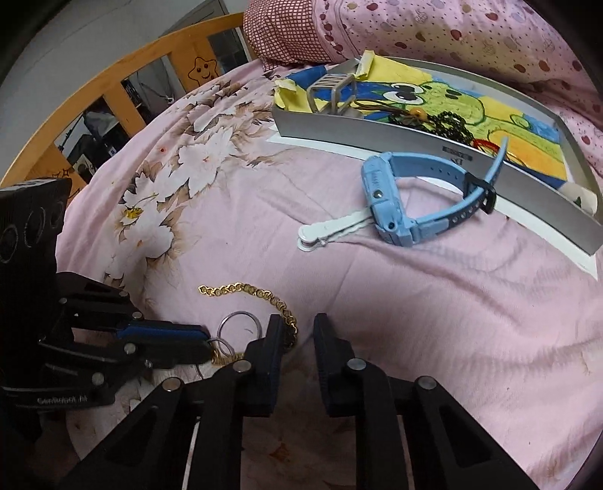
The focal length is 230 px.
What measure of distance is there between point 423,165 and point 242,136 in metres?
0.200

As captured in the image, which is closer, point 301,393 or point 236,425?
point 236,425

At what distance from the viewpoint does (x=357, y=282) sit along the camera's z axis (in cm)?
12.2

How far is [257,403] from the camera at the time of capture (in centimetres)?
6.5

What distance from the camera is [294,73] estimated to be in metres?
0.207

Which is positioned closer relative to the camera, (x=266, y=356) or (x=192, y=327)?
(x=266, y=356)

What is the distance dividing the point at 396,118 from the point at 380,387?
0.229m

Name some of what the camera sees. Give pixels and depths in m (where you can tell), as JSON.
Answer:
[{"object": "grey tray", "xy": [377, 132], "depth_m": 0.151}, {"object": "metal clasp", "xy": [332, 91], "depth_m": 0.162}, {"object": "white clip", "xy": [332, 229], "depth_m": 0.139}, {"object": "wooden bed rail", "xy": [114, 87]}, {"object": "blue watch", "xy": [414, 200], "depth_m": 0.138}, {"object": "chain", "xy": [256, 293]}]

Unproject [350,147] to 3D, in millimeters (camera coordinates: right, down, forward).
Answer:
(47, -102, 183)

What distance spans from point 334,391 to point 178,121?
0.426 meters

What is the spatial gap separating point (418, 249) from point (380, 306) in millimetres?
41

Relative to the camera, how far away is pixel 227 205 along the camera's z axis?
0.177m

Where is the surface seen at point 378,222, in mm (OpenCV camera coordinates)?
(42, -21, 113)

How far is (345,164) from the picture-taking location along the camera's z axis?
0.567 ft

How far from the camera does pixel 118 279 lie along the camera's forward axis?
0.169 meters

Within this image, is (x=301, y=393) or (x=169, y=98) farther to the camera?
(x=169, y=98)

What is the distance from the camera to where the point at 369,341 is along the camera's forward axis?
0.104 m

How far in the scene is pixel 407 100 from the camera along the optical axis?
8.23 inches
